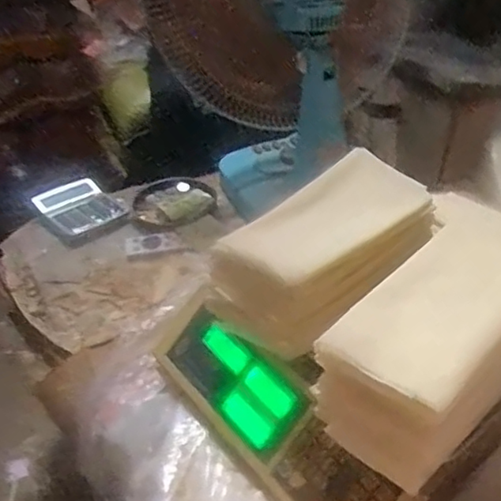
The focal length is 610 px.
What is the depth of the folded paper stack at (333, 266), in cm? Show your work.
Opposite edges: (228, 324), (396, 169)
Physical size ≈ 24.3 cm
Size in the image = sqrt((396 - 228)^2 + (324 - 169)^2) = 229 px
Depth = focal length * physical size / size in the image = 610 * 24.3 / 229 = 64.7 cm
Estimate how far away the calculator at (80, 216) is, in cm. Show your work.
Opposite edges: (50, 231), (120, 199)
Physical size ≈ 12.5 cm
Size in the image = sqrt((120 - 50)^2 + (231 - 199)^2) = 77 px
Depth = focal length * physical size / size in the image = 610 * 12.5 / 77 = 99.0 cm
